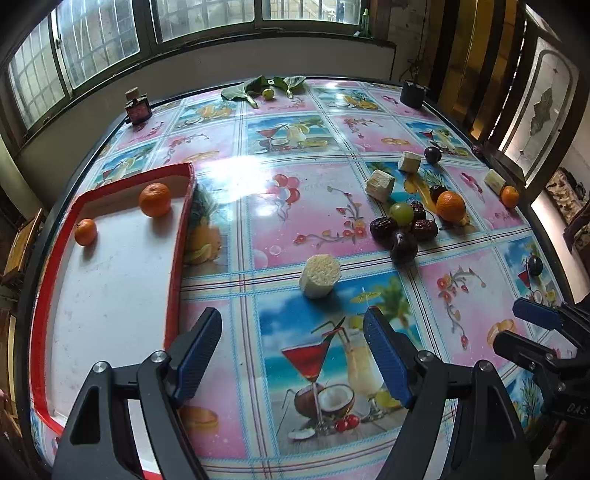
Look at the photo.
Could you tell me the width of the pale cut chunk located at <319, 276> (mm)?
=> Roughly 25 mm.
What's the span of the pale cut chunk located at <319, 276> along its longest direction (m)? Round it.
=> Roughly 0.04 m.
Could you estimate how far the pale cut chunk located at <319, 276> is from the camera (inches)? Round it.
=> Roughly 6 in.
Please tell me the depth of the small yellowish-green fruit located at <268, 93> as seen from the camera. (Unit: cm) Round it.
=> Roughly 38 cm.
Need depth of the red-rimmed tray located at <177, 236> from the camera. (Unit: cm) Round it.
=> Roughly 17 cm.
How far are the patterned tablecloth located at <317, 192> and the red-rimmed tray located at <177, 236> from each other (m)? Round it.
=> Roughly 0.15 m.
